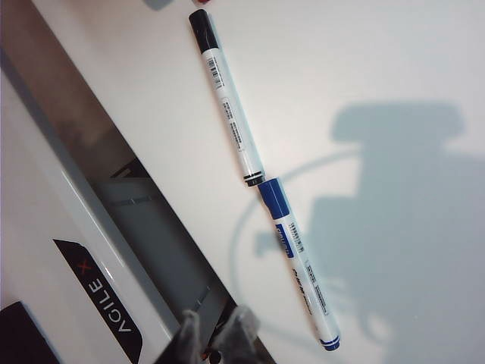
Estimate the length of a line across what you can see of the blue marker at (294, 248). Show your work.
True size ≈ 14.6 cm
Endpoints: (267, 180), (334, 348)
Size in the image = sqrt((334 - 267)^2 + (348 - 180)^2) = 181 px
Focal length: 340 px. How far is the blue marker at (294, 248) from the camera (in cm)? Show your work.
Distance from the camera = focal length * true size / size in the image = 340 * 14.6 / 181 = 27.4 cm
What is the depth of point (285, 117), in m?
0.28
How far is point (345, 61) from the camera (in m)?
0.26
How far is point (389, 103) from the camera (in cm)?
25.5
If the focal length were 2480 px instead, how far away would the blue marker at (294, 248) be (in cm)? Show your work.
Distance from the camera = focal length * true size / size in the image = 2480 * 14.6 / 181 = 200.0 cm
